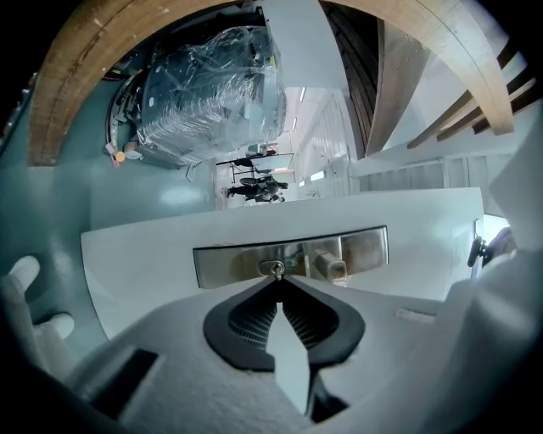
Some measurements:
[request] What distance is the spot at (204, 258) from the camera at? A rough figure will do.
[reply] Approx. 183 mm
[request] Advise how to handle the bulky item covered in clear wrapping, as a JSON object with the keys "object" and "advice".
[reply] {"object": "bulky item in clear wrapping", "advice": "Leave the wrapping in place and avoid snagging or tearing it with the gripper."}
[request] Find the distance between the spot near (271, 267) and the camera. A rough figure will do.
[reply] Approx. 177 mm
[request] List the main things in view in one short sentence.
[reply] There is a white panel with a shiny metal plate, a dark gripper, a plastic-wrapped item, curved wooden pieces and a glossy floor.
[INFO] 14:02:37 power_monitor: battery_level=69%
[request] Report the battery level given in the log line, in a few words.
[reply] 69% battery
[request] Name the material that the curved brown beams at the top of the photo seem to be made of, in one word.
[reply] Wood
